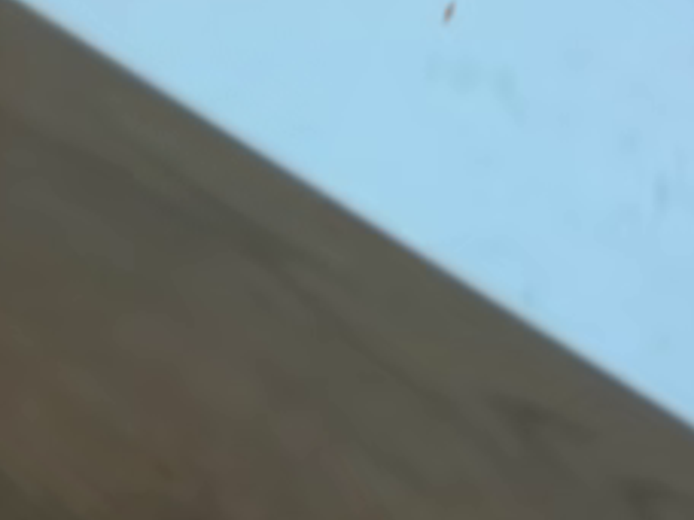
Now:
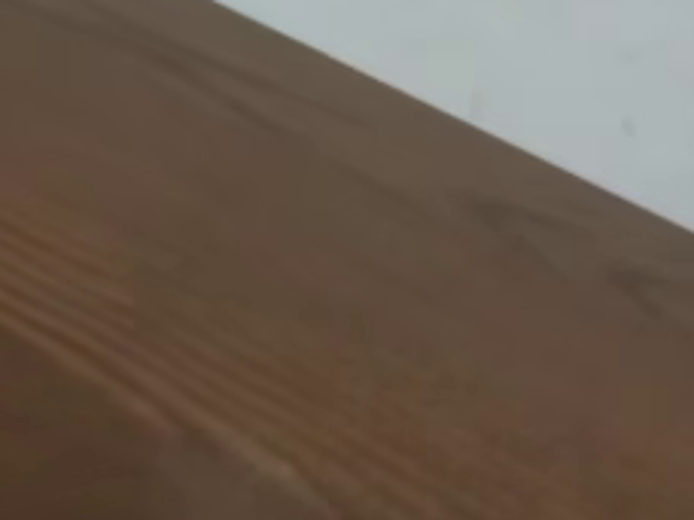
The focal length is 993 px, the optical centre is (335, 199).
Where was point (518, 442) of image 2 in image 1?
out of view
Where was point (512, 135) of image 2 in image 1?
[558, 332]
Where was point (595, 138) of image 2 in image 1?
[632, 346]
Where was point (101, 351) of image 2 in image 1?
out of view
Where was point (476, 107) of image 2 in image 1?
[527, 303]
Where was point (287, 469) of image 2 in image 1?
out of view
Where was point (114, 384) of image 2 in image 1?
out of view
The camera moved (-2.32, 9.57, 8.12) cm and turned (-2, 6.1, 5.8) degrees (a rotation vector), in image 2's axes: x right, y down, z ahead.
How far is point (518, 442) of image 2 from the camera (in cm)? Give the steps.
Same point in image 1: out of view, so can't triangulate
Depth ~ 39.0 cm
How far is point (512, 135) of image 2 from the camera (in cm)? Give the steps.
Same point in image 1: (558, 332)
Lens distortion: small
With the camera's turn undone = (558, 332) rotated by (2, -6.1, -5.8) degrees = (459, 277)
Parallax in y = 277 - 135 = 142 px
Pixels from centre = 277 - 199 = 78 px
Depth = (focal length * move down - pixels from centre * move ahead) / parallax = (993 * 9.57 - 78 * 8.12) / 142 = (9503.01 - 633.36) / 142 = 8869.65 / 142 = 62.5 cm
